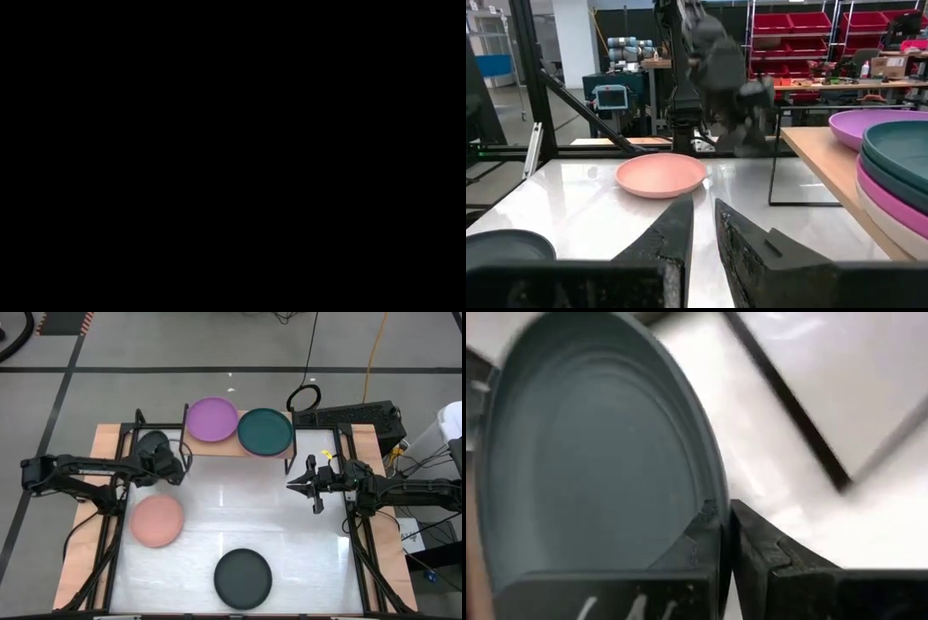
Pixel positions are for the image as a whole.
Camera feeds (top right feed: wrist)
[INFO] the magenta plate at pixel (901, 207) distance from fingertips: 13.4 centimetres.
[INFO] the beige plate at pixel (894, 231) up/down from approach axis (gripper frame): Down by 4.8 centimetres.
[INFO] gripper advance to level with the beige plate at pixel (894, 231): 4.5 centimetres.
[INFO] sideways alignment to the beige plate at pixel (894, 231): Right by 12.7 centimetres.
